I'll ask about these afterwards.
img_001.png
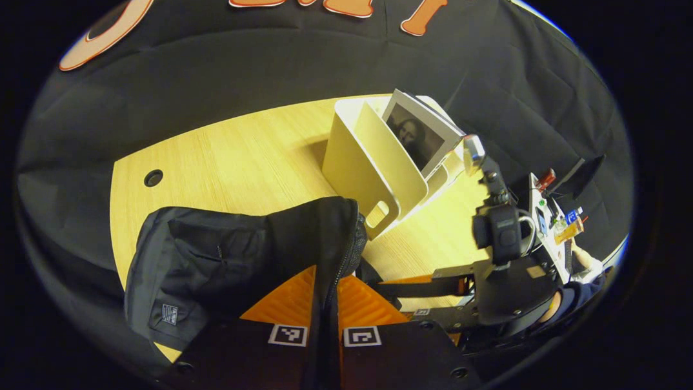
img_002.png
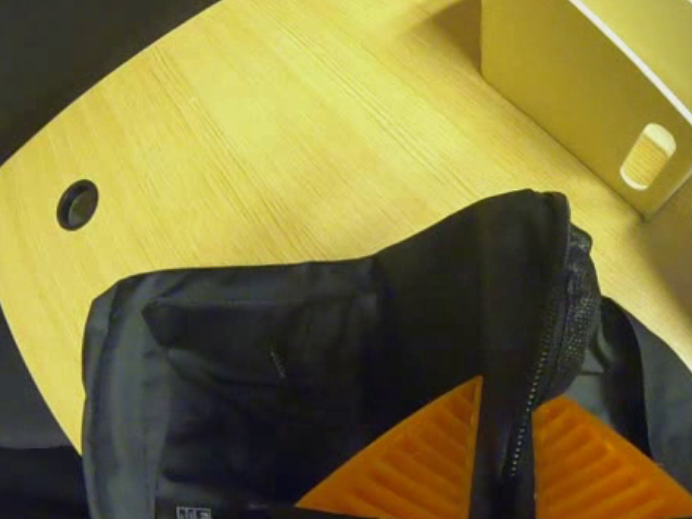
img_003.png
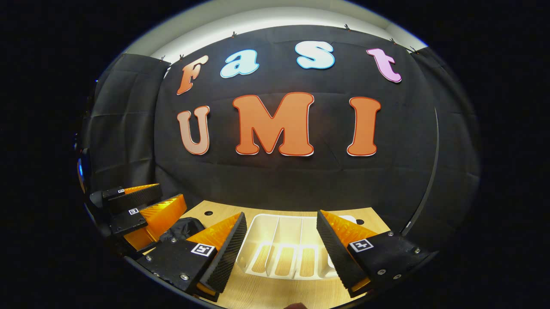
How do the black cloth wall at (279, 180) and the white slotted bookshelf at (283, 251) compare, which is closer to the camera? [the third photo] I'd say the white slotted bookshelf.
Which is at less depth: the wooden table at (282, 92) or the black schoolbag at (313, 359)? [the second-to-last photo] The black schoolbag is the nearer one.
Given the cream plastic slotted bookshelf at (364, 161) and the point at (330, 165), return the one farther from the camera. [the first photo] Probably the point at (330, 165).
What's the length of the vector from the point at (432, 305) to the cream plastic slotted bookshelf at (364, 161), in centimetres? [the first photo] 37.1 cm or so.
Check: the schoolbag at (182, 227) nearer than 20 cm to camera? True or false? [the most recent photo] false
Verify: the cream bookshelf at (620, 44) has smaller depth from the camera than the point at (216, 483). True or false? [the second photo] true
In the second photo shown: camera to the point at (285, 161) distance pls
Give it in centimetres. The camera is 45.1 cm from the point at (285, 161).
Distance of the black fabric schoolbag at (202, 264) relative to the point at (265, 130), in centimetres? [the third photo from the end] Somewhere around 43.3 cm.
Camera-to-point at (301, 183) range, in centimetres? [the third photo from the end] Estimated at 46.0 cm.
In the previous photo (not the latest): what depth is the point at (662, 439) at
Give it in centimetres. Its depth is about 26.3 cm.
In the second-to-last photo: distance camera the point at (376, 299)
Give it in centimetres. It's about 35.0 cm away.
